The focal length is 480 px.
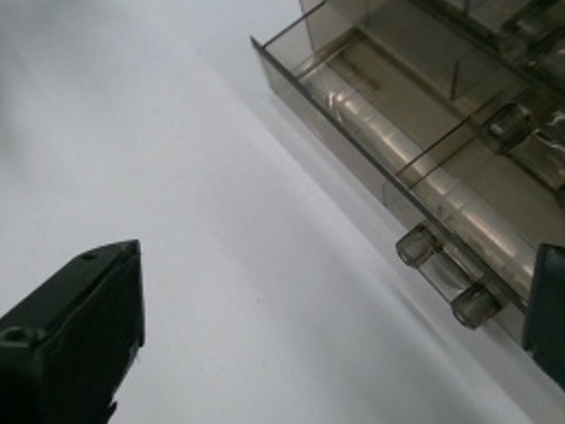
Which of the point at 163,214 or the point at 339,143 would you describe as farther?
the point at 163,214

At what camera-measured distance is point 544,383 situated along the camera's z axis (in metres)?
0.143

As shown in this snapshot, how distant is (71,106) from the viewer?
0.820 feet

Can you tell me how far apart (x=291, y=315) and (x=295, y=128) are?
8.1cm

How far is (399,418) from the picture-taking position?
0.489ft

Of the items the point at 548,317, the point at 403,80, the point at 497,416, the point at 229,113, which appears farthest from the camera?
the point at 229,113

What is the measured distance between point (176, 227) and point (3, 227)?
92 mm

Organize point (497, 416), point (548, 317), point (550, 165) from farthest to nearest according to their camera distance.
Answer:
1. point (497, 416)
2. point (550, 165)
3. point (548, 317)

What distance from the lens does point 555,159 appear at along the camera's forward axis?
0.387ft

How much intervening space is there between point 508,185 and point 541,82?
65 mm

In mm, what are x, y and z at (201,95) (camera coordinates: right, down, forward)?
(-39, -55, 229)

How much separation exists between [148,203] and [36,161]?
0.074m

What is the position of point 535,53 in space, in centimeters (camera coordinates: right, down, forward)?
(4.9, -3.1, 9.4)

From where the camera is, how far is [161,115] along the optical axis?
23.0cm

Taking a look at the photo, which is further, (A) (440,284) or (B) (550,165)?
(A) (440,284)

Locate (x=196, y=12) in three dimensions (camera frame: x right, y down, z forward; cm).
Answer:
(-4.5, -10.5, 25.4)

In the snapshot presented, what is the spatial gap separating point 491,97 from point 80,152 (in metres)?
0.187

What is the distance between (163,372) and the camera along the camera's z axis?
0.176m

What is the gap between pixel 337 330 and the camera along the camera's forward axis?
166 millimetres

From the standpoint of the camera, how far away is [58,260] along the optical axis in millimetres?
210

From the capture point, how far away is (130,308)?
88 millimetres

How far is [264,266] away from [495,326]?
83 mm

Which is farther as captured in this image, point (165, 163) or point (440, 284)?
point (165, 163)
